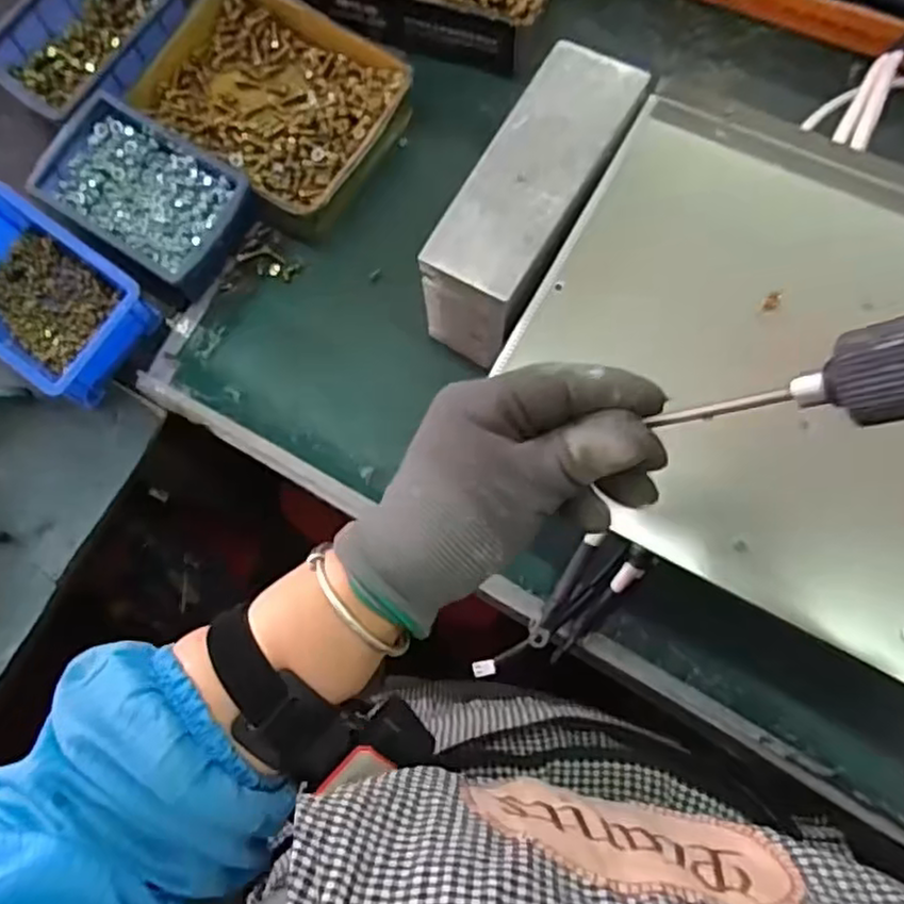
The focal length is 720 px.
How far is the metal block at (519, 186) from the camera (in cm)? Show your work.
Edge pixels: (602, 55), (436, 341)
Real span ≈ 21.4 cm
Span in pixels = sqrt((602 - 436)^2 + (341 - 55)^2) = 331 px
Distance from the camera = focal length * real span / span in pixels = 720 * 21.4 / 331 = 46.5 cm
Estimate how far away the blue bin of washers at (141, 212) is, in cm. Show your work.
Edge pixels: (56, 133), (230, 255)
Real span ≈ 15.7 cm
Span in pixels = sqrt((230 - 56)^2 + (255 - 133)^2) = 213 px
Distance from the camera = focal length * real span / span in pixels = 720 * 15.7 / 213 = 53.1 cm
